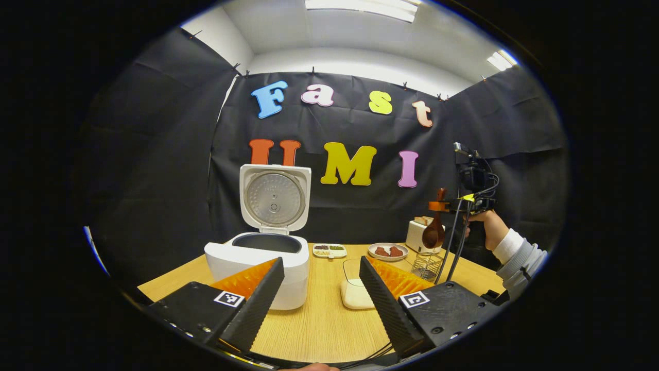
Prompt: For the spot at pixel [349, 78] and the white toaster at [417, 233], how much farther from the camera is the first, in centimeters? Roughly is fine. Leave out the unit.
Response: 25

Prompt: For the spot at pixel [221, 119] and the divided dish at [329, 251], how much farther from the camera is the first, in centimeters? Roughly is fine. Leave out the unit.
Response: 13

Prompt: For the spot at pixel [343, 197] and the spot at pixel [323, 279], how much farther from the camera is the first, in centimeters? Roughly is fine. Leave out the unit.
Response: 55

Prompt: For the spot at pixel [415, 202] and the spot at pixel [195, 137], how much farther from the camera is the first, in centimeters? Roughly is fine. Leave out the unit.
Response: 36

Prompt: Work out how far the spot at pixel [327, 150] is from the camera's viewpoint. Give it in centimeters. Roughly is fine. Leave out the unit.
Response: 95

